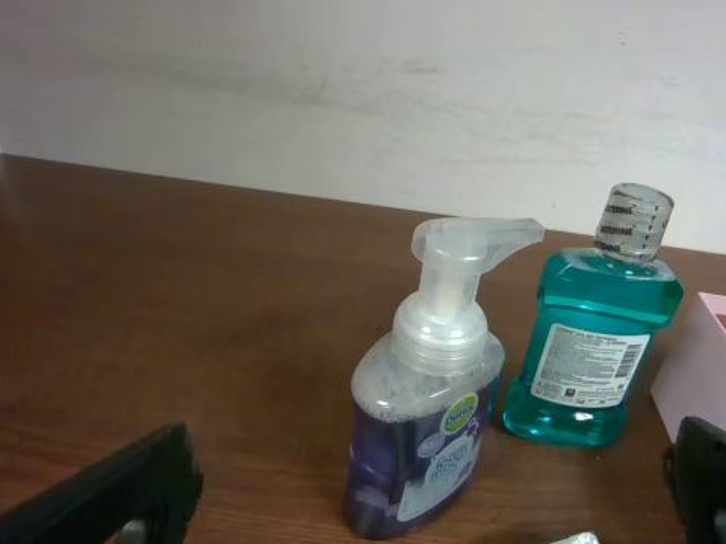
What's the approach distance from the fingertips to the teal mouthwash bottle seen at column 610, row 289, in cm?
15.6 cm
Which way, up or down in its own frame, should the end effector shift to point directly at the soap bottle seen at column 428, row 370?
Down
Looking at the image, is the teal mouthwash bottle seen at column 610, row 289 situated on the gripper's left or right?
Right
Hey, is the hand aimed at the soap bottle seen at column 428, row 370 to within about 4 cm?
No
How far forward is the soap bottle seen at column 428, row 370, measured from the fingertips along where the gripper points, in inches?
3.8 in
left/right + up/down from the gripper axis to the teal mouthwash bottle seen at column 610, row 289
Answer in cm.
Right 9.0 cm, down 4.8 cm
